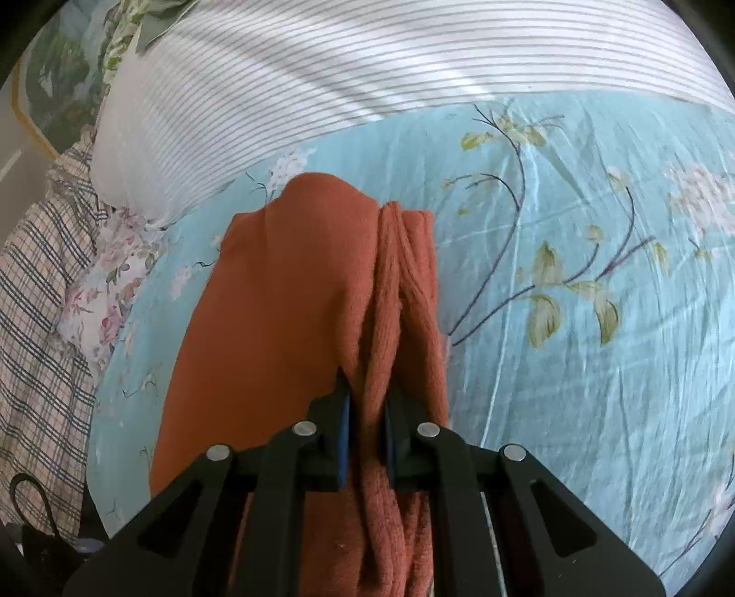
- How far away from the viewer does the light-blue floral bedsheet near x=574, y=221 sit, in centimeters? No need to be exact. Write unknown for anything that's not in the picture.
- 11 cm
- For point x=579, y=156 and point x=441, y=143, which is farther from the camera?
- Point x=441, y=143
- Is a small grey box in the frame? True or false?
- False
